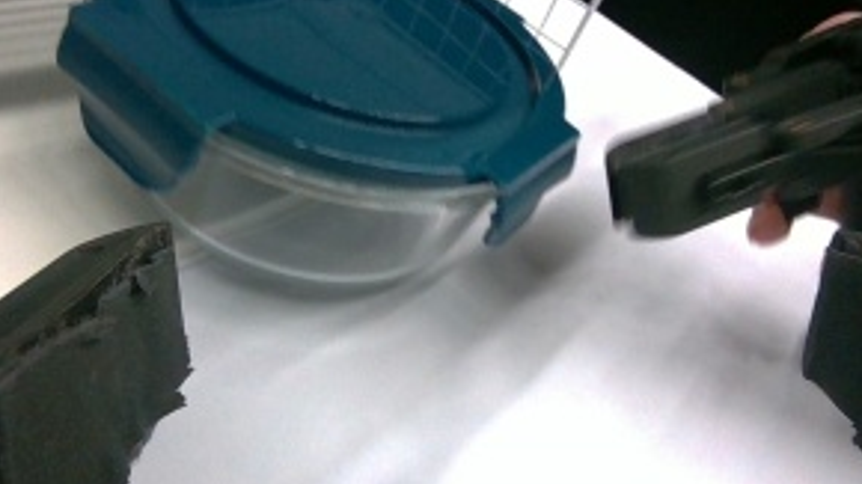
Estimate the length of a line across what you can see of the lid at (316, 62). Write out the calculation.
Physical size ≈ 15.3 cm
Edge pixels: (70, 23), (563, 101)
Apparent size = sqrt((563 - 70)^2 + (101 - 23)^2) = 499 px
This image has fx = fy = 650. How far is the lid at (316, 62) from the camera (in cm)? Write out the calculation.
Depth = focal length * physical size / apparent size = 650 * 15.3 / 499 = 19.9 cm
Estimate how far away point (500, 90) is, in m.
0.22
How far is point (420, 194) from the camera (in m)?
0.17
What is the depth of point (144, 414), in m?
0.08
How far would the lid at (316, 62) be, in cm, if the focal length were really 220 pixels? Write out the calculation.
Depth = focal length * physical size / apparent size = 220 * 15.3 / 499 = 6.7 cm
